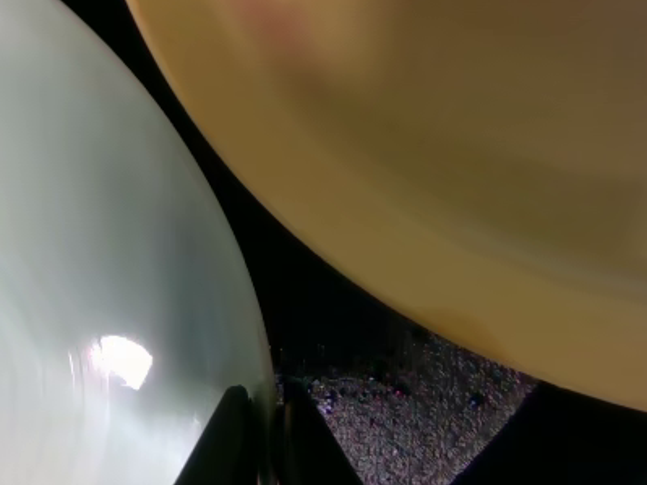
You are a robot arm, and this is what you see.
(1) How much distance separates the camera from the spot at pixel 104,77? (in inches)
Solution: Around 3.4 in
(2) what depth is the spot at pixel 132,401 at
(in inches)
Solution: Around 3.9 in
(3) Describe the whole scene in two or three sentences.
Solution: A shiny, whitish curved dish fills the left side, with a bright light reflection on its surface, and a yellow dish fills the upper right. Two dark, pointed gripper fingertips meet at the white dish's rim at the bottom. Between the dishes there is deep black shadow and a patch of speckled grey surface.
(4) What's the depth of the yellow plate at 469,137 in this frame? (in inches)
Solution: Around 3.6 in
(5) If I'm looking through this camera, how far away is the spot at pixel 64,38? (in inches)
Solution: Around 3.4 in
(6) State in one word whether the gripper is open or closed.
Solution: Closed
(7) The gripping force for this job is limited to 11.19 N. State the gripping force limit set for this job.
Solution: 11.19 N
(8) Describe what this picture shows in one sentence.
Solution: A close-up view shows a glossy whitish dish on the left and a yellow dish at the upper right, with dark gripper fingertips at the white dish's rim.
